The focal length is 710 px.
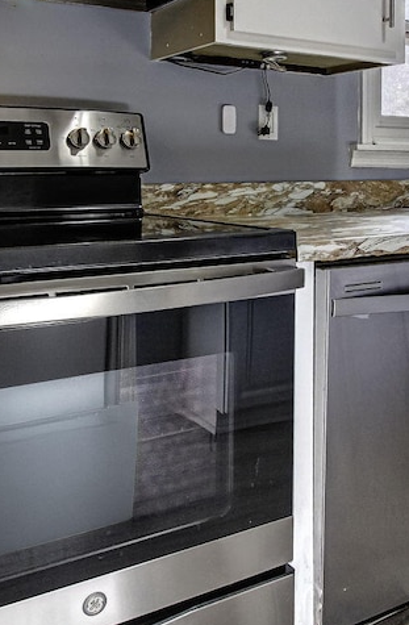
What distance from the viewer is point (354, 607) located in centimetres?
172

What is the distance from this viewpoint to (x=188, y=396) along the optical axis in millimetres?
1347

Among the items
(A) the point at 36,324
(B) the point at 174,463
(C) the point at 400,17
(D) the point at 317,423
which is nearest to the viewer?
(A) the point at 36,324

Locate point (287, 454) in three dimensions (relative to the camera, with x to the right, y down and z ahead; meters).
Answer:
(0.17, 0.29, 1.52)

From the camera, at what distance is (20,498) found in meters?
1.19

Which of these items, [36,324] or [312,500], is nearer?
[36,324]

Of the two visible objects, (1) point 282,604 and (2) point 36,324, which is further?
(1) point 282,604

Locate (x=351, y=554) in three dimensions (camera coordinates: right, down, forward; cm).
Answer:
(32, 53, 168)

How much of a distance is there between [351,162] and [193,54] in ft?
2.50

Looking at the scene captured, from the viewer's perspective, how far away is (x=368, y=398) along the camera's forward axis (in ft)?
5.40

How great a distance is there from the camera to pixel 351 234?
64.4 inches

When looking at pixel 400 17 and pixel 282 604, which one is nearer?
pixel 282 604

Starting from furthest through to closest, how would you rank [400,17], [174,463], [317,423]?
[400,17] → [317,423] → [174,463]

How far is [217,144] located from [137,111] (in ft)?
0.95

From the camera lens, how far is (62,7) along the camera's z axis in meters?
1.78

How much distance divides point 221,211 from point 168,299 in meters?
0.92

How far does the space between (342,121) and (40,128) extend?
1.17 m

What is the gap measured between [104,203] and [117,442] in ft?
2.20

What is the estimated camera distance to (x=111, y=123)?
170 centimetres

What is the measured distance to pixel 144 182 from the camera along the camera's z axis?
77.9 inches

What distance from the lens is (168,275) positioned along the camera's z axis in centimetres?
126

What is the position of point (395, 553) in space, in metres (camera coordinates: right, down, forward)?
(0.44, 0.55, 1.77)

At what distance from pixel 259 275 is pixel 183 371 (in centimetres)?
24
